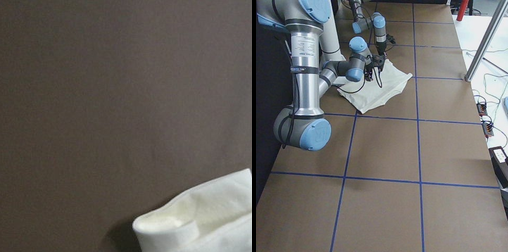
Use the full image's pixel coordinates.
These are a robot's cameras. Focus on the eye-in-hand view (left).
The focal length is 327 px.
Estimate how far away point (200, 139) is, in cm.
16.2
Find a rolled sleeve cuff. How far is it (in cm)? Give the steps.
Position in the image: (194, 213)
Edge pixels: (184, 192), (206, 233)
Span in the image = √((206 - 184)² + (233 - 192)²) = 47 px
True span ≈ 2.2 cm
Distance from the camera = focal length × true span / span in the image = 327 × 2.2 / 47 = 15.3 cm
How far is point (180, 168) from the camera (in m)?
0.161
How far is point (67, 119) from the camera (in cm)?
15.6
